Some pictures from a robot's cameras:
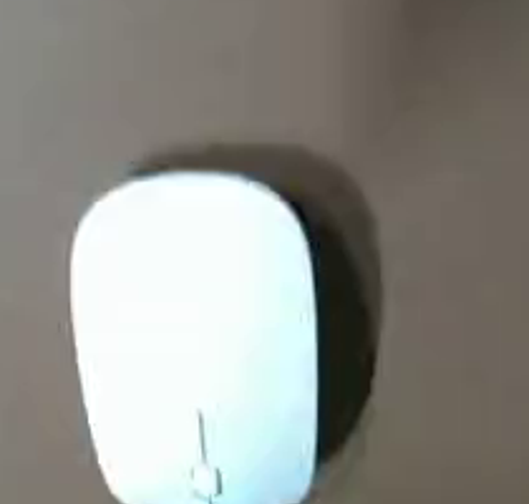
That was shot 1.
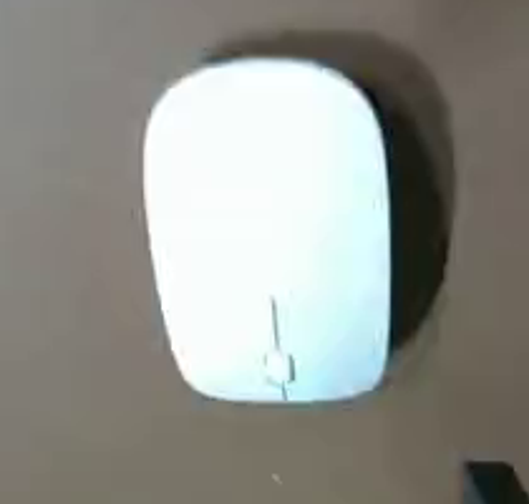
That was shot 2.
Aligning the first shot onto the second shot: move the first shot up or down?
Up.
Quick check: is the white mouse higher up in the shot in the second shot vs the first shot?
Yes.
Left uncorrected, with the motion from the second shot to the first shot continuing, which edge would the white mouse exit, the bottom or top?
Bottom.
